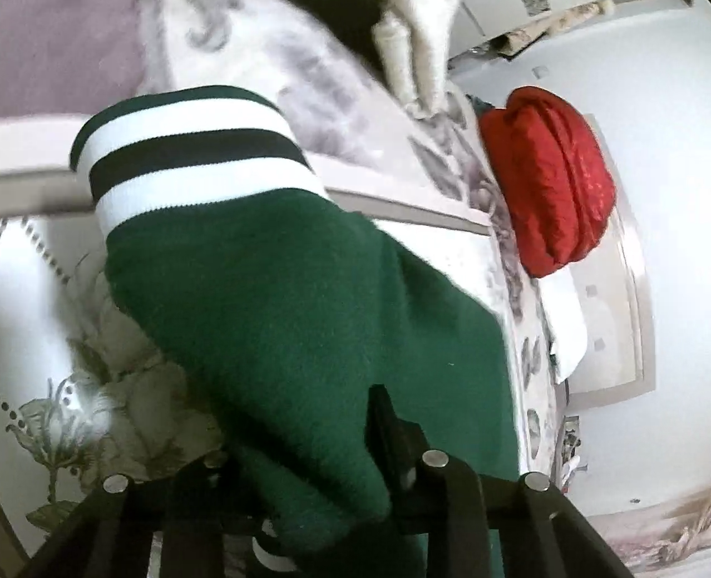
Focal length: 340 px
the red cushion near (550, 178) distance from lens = 88.6 cm
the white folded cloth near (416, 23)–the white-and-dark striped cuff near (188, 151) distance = 44.5 cm
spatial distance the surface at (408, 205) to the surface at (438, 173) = 18.1 cm
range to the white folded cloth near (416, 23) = 36.1 cm
